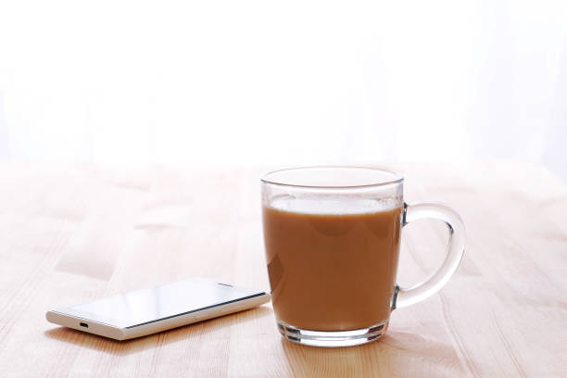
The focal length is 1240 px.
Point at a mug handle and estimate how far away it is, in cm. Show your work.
Position in the image: (448, 260)
Opposite edges: (420, 301), (445, 206)
Size in the image = √((445 - 420)² + (301 - 206)²) = 98 px
Actual size ≈ 5.6 cm
Distance from the camera = focal length × actual size / size in the image = 1240 × 5.6 / 98 = 70.9 cm
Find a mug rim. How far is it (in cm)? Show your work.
Position in the image: (375, 169)
Opposite edges: (260, 180), (403, 178)
Size in the image = √((403 - 260)² + (180 - 178)²) = 143 px
Actual size ≈ 7.9 cm
Distance from the camera = focal length × actual size / size in the image = 1240 × 7.9 / 143 = 68.5 cm
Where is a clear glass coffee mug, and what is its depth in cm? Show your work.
Position in the image: (343, 252)
Opposite edges: (324, 345), (359, 167)
Size in the image = √((359 - 324)² + (345 - 167)²) = 181 px
Actual size ≈ 9.8 cm
Distance from the camera = focal length × actual size / size in the image = 1240 × 9.8 / 181 = 67.1 cm
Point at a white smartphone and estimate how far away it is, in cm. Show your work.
Position in the image: (157, 308)
Opposite edges: (49, 321), (266, 293)
Size in the image = √((266 - 49)² + (321 - 293)²) = 219 px
Actual size ≈ 12.6 cm
Distance from the camera = focal length × actual size / size in the image = 1240 × 12.6 / 219 = 71.3 cm
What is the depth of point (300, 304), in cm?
67.0
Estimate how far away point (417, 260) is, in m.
0.855
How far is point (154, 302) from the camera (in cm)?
72.2
